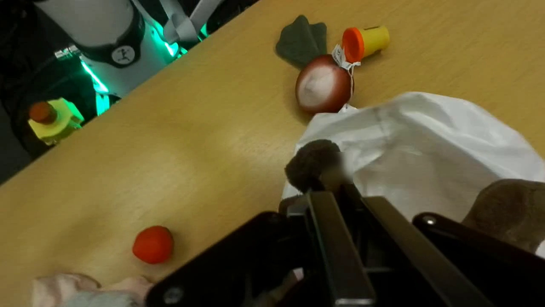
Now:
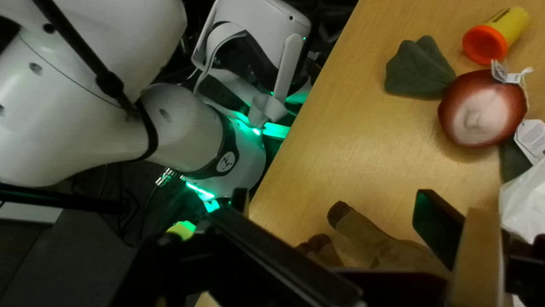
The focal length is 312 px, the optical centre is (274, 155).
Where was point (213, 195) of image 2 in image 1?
[107, 89]
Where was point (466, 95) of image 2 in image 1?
[314, 66]
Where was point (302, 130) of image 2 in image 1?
[197, 56]
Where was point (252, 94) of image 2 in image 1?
[174, 10]
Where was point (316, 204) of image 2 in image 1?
[180, 114]
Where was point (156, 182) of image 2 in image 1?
[56, 54]
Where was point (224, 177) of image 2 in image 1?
[121, 73]
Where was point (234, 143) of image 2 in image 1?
[139, 43]
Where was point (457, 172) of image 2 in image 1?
[293, 129]
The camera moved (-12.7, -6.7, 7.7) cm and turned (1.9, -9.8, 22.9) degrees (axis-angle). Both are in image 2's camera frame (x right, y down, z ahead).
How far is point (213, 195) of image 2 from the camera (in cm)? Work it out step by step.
In image 1: (107, 89)
Lens distortion: small
Without the rotation = (107, 89) rotated by (-1.9, 9.8, -22.9) degrees = (160, 159)
Shift in x = 160 - 213 = -53 px
Pixels from centre = 160 - 274 = -114 px
Depth = (focal length * move right - pixels from centre * move ahead) / shift = (312 * (-12.7) - (-114) * 7.7) / (-53) = (-3962.4 - (-877.8)) / (-53) = -3084.6 / (-53) = 58.2 cm
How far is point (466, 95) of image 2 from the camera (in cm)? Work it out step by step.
In image 1: (314, 66)
Lens distortion: small
Without the rotation = (314, 66) rotated by (-1.9, 9.8, -22.9) degrees = (331, 55)
Shift in x = 331 - 466 = -135 px
Pixels from centre = 331 - 274 = 57 px
Depth = (focal length * move right - pixels from centre * move ahead) / shift = (312 * (-12.7) - 57 * 7.7) / (-135) = (-3962.4 - 438.9) / (-135) = -4401.3 / (-135) = 32.6 cm
